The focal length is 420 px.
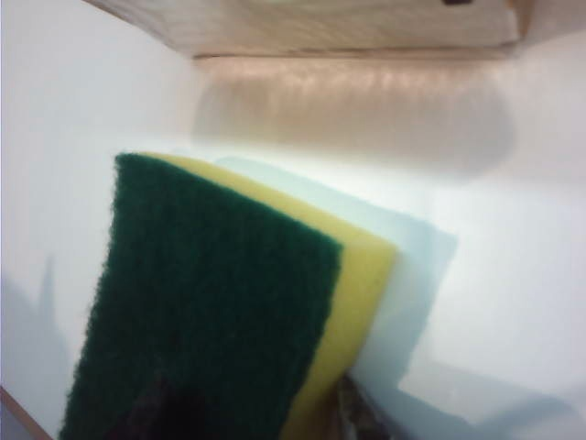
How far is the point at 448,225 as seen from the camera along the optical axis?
8.5 centimetres

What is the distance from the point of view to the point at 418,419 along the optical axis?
0.089 metres

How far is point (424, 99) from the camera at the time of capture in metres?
0.087

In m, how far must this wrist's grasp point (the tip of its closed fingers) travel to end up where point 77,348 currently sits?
0.102

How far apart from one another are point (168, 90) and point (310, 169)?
2.33 inches

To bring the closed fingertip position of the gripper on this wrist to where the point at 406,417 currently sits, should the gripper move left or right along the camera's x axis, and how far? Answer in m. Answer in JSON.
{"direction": "right", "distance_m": 0.032}

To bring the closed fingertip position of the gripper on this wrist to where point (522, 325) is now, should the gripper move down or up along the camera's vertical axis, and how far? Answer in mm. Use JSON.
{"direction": "up", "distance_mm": 17}

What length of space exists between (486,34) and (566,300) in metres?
0.050

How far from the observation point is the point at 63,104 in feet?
0.541

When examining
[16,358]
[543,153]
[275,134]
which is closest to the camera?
[543,153]

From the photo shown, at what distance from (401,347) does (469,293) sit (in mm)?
19

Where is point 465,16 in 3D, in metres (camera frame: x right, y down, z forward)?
(0.029, -0.035, 0.072)

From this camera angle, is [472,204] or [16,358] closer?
[472,204]

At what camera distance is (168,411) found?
0.301ft

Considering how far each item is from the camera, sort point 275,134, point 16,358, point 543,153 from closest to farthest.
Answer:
point 543,153, point 275,134, point 16,358

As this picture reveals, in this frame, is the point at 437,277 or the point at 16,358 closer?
the point at 437,277

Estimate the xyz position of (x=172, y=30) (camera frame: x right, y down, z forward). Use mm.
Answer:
(-32, -47, 106)

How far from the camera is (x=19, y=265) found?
0.613ft

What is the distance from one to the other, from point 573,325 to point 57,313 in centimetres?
17.6

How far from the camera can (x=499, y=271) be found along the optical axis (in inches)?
3.14

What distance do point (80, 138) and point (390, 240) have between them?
0.128 m

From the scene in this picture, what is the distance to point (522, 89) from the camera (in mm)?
77

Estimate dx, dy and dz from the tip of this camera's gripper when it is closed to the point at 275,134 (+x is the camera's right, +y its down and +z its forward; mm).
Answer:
(3, -59, 13)

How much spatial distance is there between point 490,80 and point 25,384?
21.6 centimetres

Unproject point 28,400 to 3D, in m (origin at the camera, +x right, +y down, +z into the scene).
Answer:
(-0.120, 0.081, 0.185)

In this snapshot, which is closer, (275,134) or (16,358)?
(275,134)

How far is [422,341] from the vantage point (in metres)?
0.088
